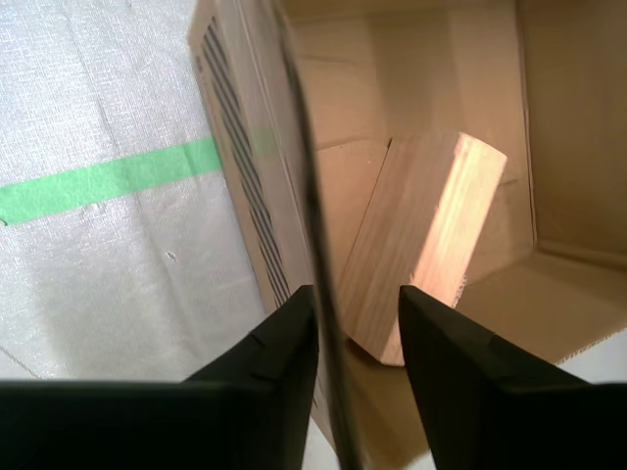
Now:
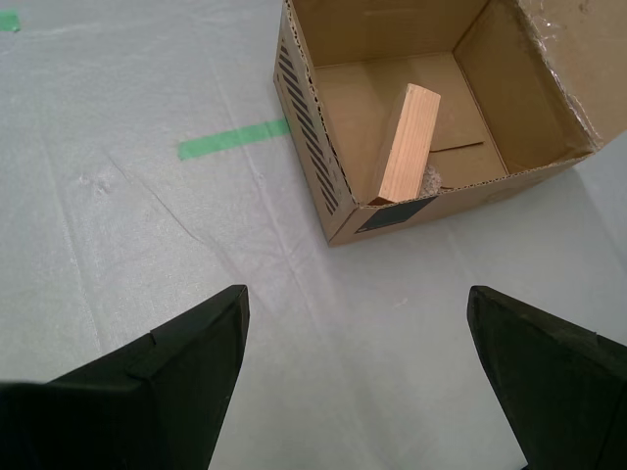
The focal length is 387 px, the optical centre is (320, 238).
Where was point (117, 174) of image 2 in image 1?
out of view
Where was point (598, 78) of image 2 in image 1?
out of view
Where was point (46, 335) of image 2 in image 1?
out of view
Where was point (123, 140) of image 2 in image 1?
out of view
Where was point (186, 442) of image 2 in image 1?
on the gripper
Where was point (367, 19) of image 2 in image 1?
out of view
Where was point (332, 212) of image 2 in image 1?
hidden
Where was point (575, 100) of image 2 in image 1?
out of view
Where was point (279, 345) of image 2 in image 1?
out of view
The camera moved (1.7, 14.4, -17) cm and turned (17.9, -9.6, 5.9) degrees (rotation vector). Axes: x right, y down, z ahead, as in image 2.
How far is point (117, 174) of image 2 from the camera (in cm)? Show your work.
Same point in image 1: out of view, so can't triangulate
Depth ≈ 35.1 cm
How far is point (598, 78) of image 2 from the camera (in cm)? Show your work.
Same point in image 1: out of view, so can't triangulate
Depth ≈ 33.3 cm
